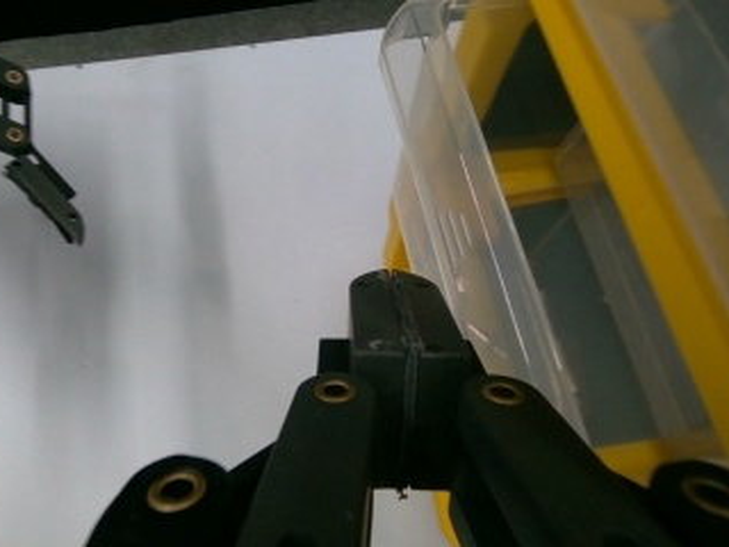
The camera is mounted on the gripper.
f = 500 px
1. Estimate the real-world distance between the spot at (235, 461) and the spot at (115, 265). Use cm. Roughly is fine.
Roughly 14 cm.
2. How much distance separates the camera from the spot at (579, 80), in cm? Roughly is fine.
Roughly 10 cm.
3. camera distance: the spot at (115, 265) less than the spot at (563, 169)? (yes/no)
No.
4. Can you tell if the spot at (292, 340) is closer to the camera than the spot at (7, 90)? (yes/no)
No.
